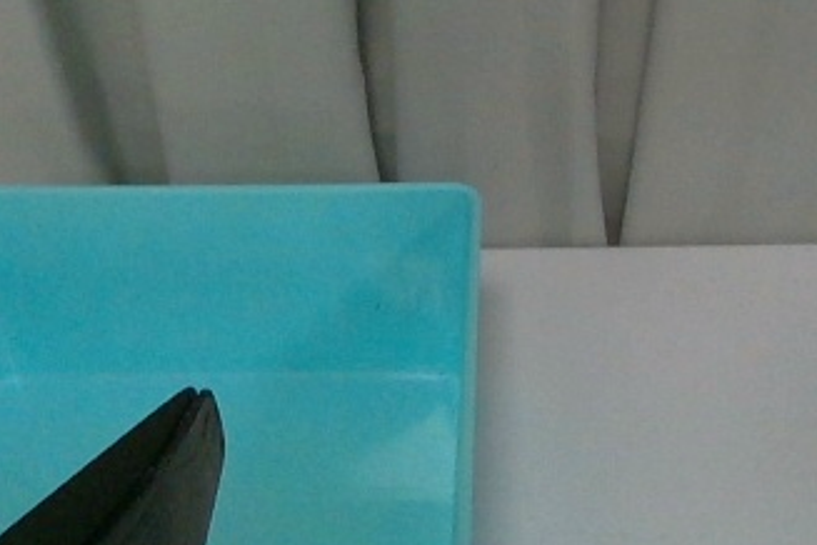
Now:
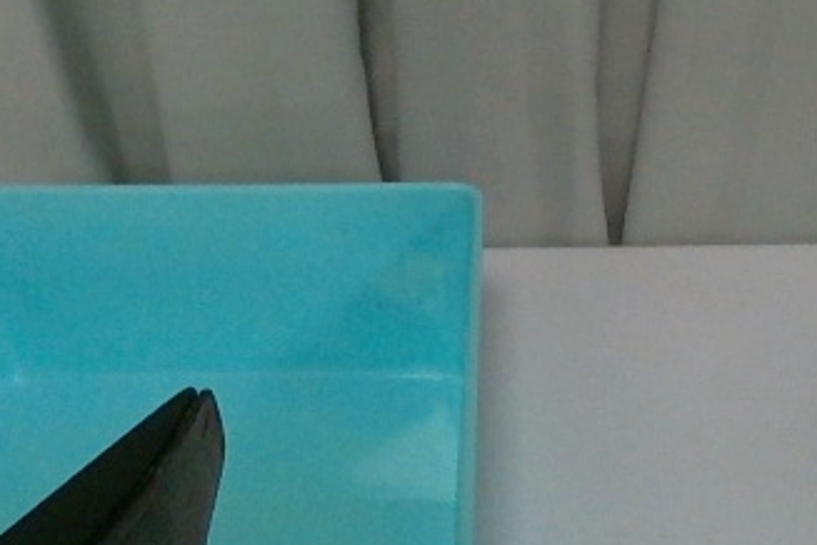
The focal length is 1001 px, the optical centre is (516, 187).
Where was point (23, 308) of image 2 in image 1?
[21, 309]
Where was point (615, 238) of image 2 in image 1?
[614, 239]
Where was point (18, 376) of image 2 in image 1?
[16, 376]
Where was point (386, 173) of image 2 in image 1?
[383, 174]
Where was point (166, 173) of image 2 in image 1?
[164, 174]
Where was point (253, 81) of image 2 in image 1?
[251, 81]
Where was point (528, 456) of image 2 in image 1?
[526, 456]
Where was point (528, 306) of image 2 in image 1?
[526, 306]
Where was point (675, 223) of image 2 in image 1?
[674, 223]
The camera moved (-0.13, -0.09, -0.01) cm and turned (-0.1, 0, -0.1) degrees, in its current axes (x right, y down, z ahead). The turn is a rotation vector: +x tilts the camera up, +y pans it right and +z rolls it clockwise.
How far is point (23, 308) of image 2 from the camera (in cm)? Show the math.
Same point in image 1: (21, 309)
Lens distortion: small
With the camera's turn undone = (21, 309) rotated by (0.1, 0, 0.1) degrees = (21, 306)
Shift in x = 21 - 23 = -2 px, too small to triangulate
Estimated depth: about 45.7 cm
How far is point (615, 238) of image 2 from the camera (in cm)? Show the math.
Same point in image 1: (614, 239)
Lens distortion: small
With the camera's turn undone = (614, 239) rotated by (0.1, 0, 0.1) degrees = (614, 237)
Shift in x = 614 - 615 = -1 px, too small to triangulate
Estimated depth: about 58.5 cm
